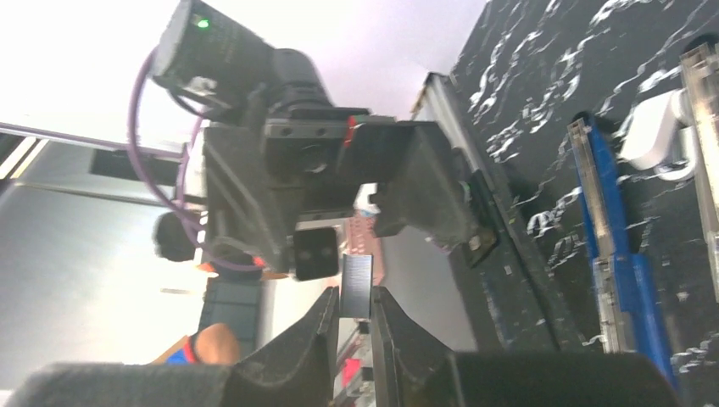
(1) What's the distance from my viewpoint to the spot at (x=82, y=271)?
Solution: I'd estimate 258.2 cm.
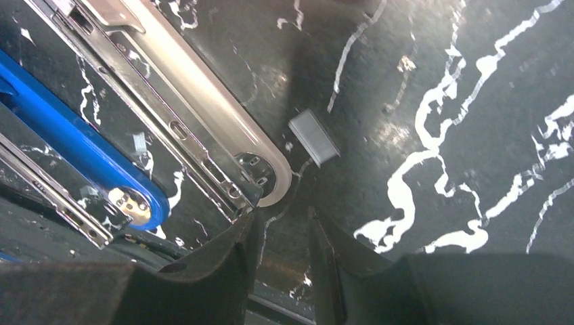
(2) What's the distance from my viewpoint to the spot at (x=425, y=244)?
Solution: I'd estimate 16.6 cm.
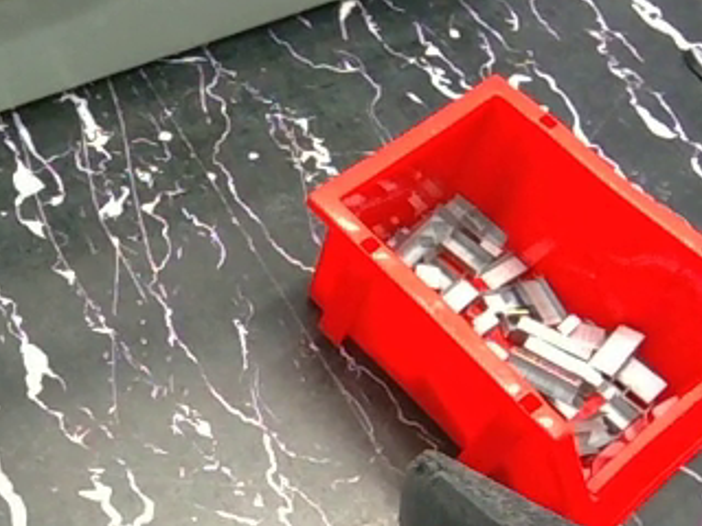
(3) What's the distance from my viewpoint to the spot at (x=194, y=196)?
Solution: I'd estimate 49.8 cm.
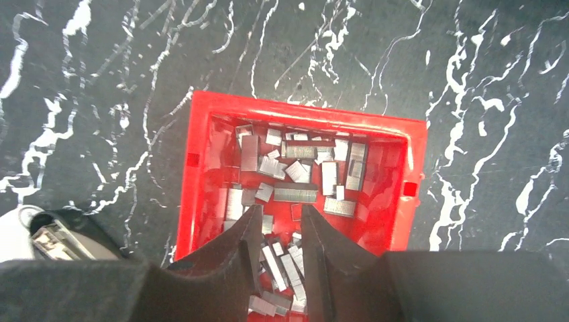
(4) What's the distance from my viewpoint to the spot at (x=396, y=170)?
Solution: I'd estimate 15.5 cm.
